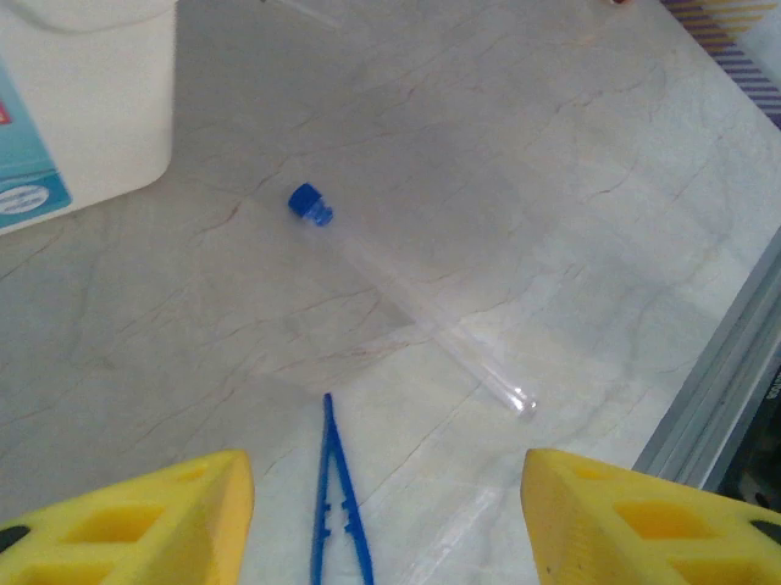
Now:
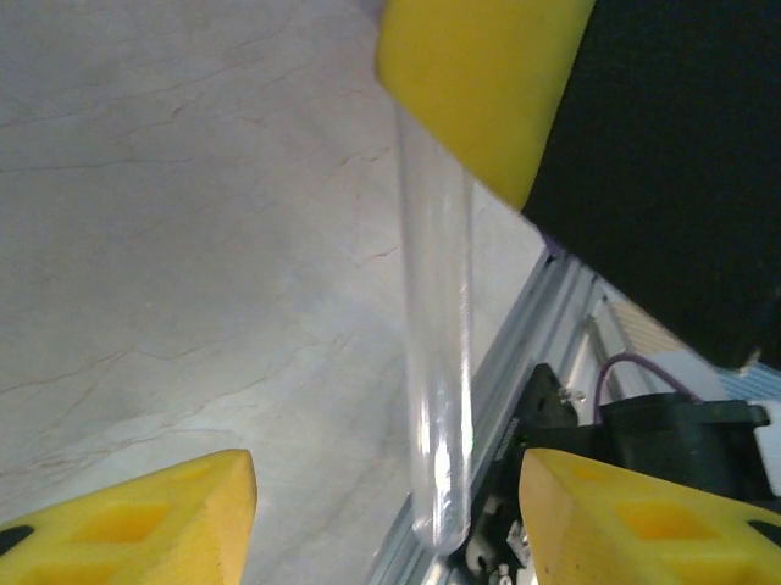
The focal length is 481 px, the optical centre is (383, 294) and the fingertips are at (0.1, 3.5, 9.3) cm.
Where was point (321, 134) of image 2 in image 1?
[532, 89]
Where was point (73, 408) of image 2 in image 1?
[367, 316]
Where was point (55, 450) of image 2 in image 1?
[360, 344]
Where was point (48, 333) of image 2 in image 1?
[344, 262]
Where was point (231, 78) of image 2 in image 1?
[449, 57]
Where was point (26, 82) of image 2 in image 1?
[313, 91]
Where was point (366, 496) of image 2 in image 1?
[615, 413]
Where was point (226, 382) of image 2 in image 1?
[475, 302]
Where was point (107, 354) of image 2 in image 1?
[384, 277]
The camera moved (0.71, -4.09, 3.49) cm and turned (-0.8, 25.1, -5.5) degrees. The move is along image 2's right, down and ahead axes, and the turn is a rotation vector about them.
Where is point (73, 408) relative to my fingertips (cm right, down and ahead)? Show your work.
Match in image 1: (367, 316)
Lens distortion: small
Without the rotation = (367, 316) rotated by (0.8, -25.1, 5.5) degrees = (136, 299)
Shift in y = 299 − 408 = -109 px
Pixels from centre = 299 − 294 = 5 px
Depth = (focal length × move down − pixels from centre × move ahead) / shift = (481 × (-4.09) − 5 × 3.49) / (-109) = (-1967.29 − 17.45) / (-109) = -1984.74 / (-109) = 18.2 cm
Right of the camera ≈ -11.9 cm
Down from the camera ≈ 4.4 cm
Offset = (right, down, depth) − fingertips = (-11.9, 4.4, 18.2) − (0.1, 3.5, 9.3) = (-12.0, 0.9, 8.9) cm
Between the fingers? no
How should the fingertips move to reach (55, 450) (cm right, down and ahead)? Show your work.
Match in image 1: (360, 344)
Lens distortion: small
Without the rotation = (360, 344) rotated by (0.8, -25.1, 5.5) degrees = (124, 329)
Shift in y = 329 − 450 = -121 px
Pixels from centre = 329 − 294 = 35 px
Depth = (focal length × move down − pixels from centre × move ahead) / shift = (481 × (-4.09) − 35 × 3.49) / (-121) = (-1967.29 − 122.15) / (-121) = -2089.44 / (-121) = 17.3 cm
Right of the camera ≈ -12.0 cm
Down from the camera ≈ 5.7 cm
Offset = (right, down, depth) − fingertips = (-12.0, 5.7, 17.3) − (0.1, 3.5, 9.3) = (-12.1, 2.2, 8.0) cm
Between the fingers? no
